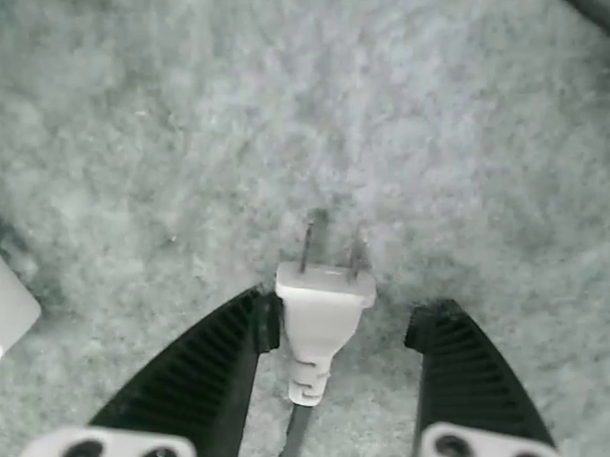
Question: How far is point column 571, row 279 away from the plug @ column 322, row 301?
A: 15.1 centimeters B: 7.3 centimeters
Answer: B

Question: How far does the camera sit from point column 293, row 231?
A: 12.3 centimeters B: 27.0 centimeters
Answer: A

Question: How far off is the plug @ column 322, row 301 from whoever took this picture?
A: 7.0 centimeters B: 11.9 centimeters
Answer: B

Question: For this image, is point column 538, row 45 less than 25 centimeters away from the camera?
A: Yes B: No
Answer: A

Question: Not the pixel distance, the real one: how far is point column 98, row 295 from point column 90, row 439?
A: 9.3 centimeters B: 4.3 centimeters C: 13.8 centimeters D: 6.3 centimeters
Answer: D

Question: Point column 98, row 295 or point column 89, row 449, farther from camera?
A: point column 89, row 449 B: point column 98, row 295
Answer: B

